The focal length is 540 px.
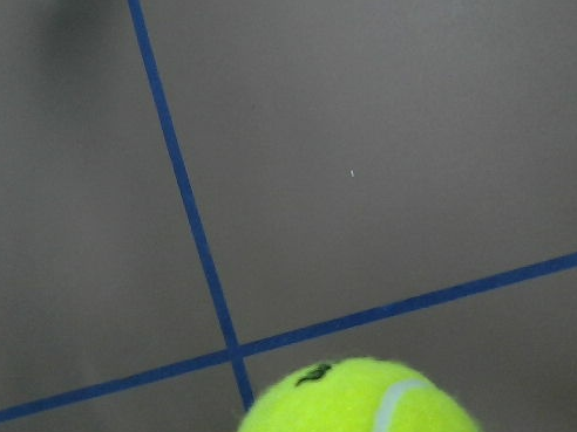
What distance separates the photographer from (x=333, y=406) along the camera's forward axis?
129mm

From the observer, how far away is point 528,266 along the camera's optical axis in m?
0.390

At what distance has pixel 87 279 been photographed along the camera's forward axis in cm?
45.9

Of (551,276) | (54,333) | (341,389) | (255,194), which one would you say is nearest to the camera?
(341,389)

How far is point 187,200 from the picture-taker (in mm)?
445

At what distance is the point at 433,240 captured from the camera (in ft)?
1.326

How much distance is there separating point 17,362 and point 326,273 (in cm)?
27.6

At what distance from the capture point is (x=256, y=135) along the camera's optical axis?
1.429ft

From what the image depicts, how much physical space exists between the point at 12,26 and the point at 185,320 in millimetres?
304

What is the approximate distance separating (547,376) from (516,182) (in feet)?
0.465

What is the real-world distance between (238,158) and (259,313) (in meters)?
0.125

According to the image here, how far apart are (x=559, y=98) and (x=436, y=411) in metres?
0.335

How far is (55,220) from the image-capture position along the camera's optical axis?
0.467m

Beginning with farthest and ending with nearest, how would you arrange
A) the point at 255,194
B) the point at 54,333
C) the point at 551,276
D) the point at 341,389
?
the point at 54,333
the point at 255,194
the point at 551,276
the point at 341,389

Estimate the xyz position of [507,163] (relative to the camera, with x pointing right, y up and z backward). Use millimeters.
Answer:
(163, 39, -396)

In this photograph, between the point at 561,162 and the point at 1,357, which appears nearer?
the point at 561,162

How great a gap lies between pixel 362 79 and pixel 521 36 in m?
0.122

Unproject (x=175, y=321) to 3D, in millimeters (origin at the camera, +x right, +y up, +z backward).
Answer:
(-91, -85, -442)

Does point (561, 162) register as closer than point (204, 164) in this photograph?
Yes

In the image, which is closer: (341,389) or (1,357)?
(341,389)

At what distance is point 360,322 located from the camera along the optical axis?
412mm

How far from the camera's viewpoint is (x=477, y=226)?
15.68 inches

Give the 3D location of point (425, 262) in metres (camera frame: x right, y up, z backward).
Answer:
(0.103, -0.035, -0.405)
